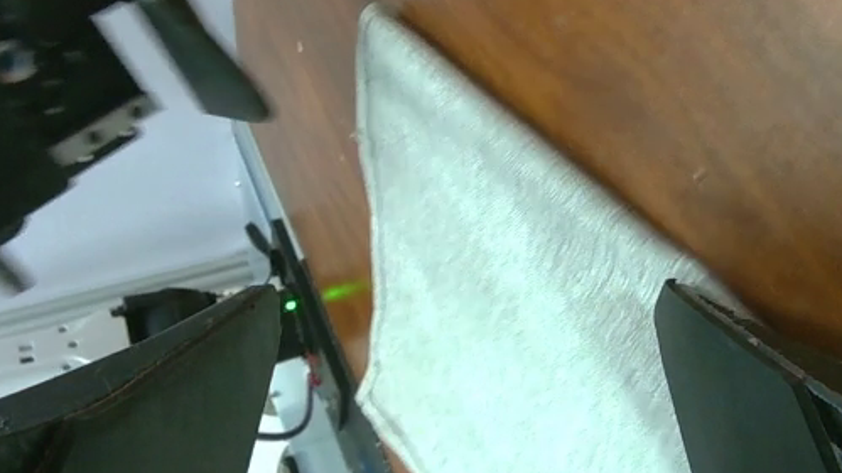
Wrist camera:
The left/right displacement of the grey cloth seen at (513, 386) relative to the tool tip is 1.7 cm to the right.
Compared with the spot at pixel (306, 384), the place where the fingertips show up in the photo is higher.
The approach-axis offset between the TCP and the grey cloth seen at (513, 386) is 2.9 cm.
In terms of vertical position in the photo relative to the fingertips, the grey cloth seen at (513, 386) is further down.
